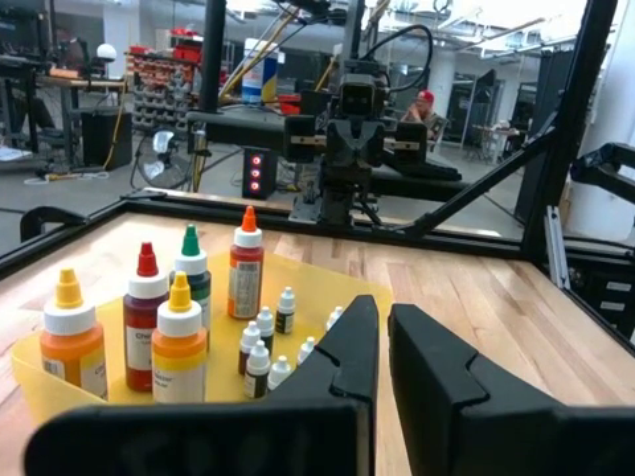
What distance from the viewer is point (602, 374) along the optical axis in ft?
1.396

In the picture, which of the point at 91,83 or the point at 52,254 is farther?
the point at 91,83

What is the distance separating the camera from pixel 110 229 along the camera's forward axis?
65.2cm

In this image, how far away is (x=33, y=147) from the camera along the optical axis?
355.1 cm

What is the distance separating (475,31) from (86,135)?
3387 millimetres

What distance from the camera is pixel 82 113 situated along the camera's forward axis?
3.481m

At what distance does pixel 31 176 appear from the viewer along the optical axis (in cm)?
311.5

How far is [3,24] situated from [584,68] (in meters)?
3.978

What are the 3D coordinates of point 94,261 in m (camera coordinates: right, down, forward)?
(-0.280, 0.029, 0.561)

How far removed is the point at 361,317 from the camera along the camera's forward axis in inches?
3.51

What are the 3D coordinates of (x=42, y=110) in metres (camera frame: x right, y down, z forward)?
(-2.182, -1.019, 3.573)

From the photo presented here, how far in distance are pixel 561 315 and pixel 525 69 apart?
3.823 meters

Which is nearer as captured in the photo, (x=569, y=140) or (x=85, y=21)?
(x=569, y=140)

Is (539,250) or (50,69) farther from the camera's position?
(50,69)

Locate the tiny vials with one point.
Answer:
(263, 351)

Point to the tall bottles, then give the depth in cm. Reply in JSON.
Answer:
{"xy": [177, 347], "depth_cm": 27.8}

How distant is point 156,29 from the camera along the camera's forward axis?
12.398ft

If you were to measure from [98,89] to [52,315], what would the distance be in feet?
12.473

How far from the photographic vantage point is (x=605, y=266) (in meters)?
0.731
